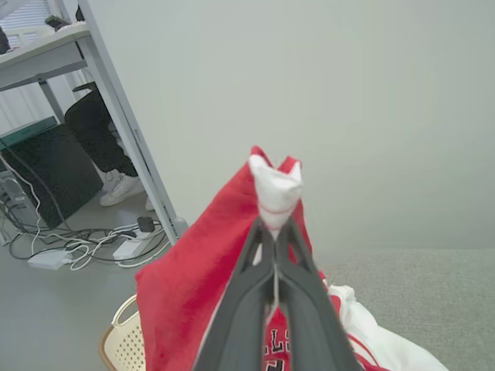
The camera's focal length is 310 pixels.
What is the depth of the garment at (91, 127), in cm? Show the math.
Physical size ≈ 38.2 cm
Endpoints: (79, 100), (111, 169)
Apparent size = √((111 - 79)² + (169 - 100)²) = 76 px
Distance = focal length · physical size / apparent size = 310 · 38.2 / 76 = 155.8 cm
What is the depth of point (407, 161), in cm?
62.3
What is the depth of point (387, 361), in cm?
25.6
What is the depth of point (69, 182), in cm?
175.7
